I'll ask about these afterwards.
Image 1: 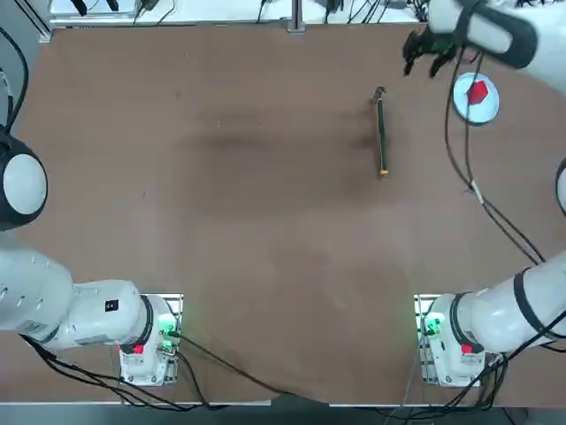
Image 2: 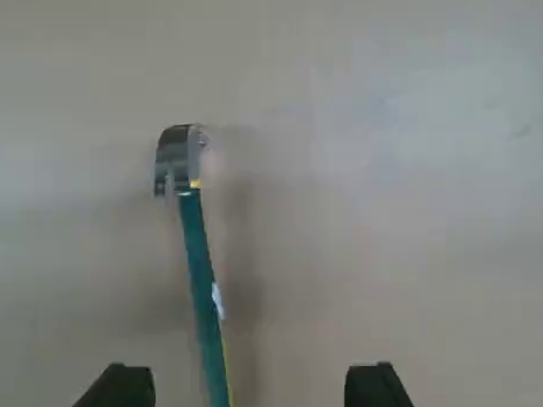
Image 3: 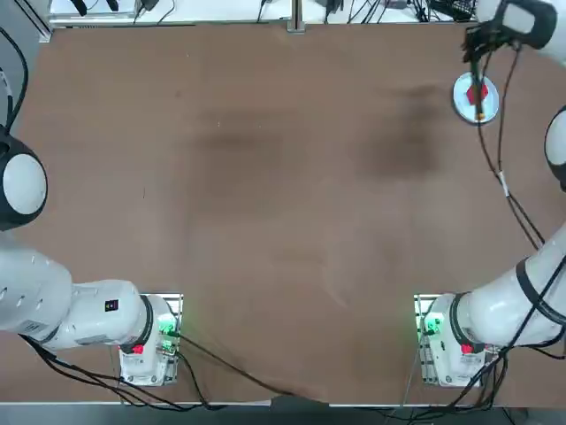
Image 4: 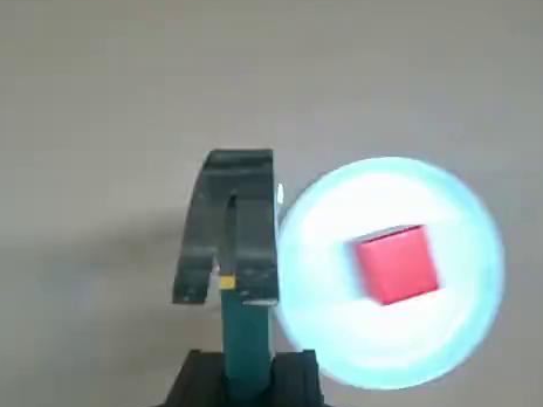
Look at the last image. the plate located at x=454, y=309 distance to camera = 36.8 cm
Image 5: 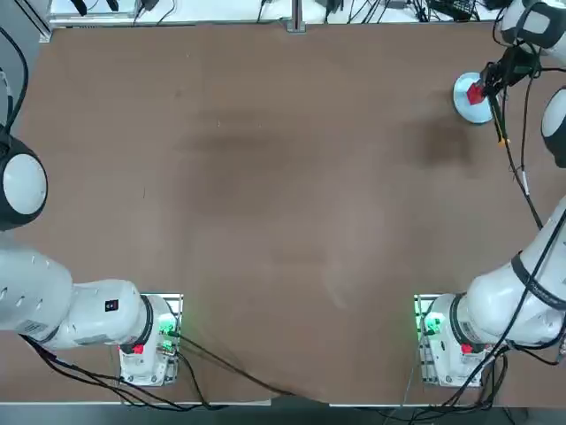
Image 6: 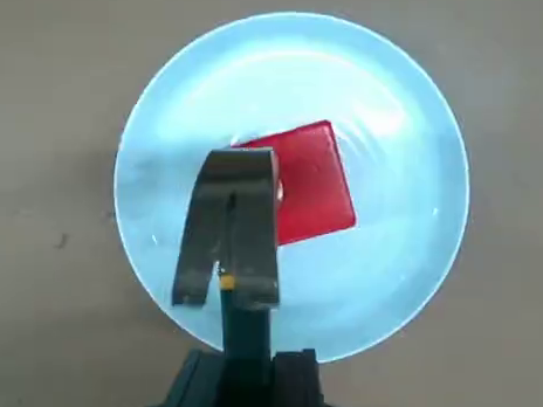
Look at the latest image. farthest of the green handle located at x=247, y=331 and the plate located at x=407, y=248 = The plate
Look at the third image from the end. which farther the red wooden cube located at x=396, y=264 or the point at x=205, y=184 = The red wooden cube located at x=396, y=264
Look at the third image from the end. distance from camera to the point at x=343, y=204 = 36.7 cm
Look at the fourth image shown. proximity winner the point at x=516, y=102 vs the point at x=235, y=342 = The point at x=235, y=342
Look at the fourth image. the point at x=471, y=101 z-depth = 38.3 cm
